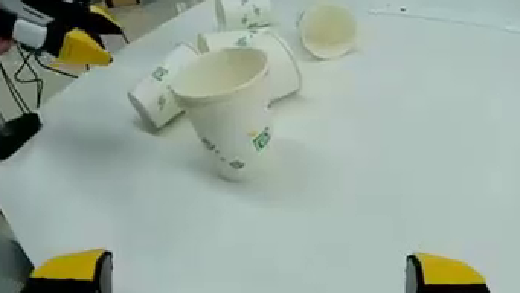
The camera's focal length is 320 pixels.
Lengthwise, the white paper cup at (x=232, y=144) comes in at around 103 millimeters.
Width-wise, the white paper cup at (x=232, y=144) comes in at 58 millimeters.
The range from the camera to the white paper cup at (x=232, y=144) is 234 millimeters.
